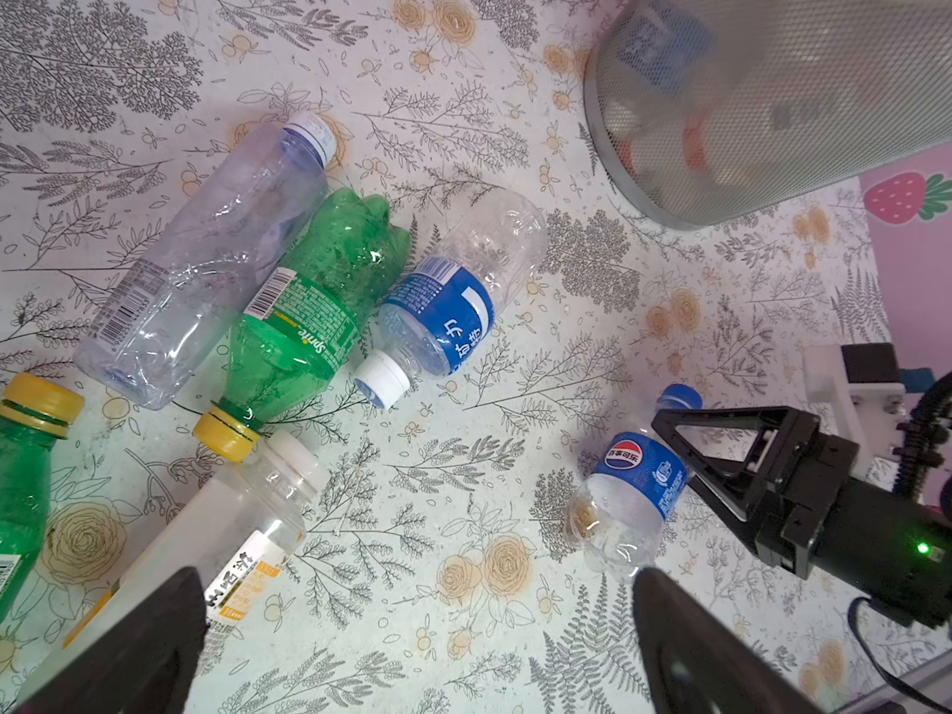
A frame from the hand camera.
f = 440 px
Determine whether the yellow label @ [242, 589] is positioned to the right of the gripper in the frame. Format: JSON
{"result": false}
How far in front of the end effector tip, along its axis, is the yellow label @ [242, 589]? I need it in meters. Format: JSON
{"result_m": 0.078}
